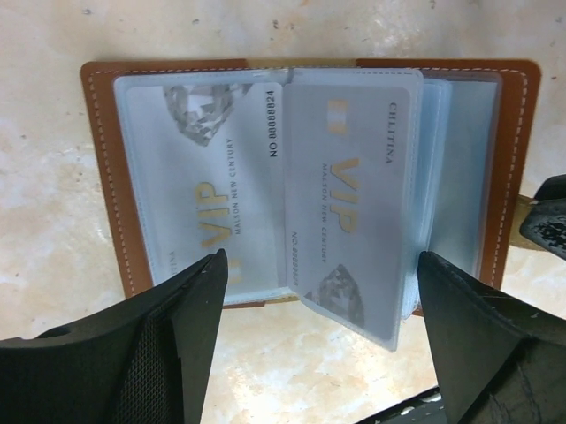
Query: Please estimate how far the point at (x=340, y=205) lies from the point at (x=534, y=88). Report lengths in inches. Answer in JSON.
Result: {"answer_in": 2.6}
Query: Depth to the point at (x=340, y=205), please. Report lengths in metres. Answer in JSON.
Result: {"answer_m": 0.125}
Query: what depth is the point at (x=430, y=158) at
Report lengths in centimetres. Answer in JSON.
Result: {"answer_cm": 11.1}
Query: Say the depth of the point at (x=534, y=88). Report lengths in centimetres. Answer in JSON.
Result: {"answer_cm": 10.2}
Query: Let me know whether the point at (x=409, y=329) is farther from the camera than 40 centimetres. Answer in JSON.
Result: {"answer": false}
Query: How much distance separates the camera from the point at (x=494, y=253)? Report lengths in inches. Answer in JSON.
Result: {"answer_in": 4.8}
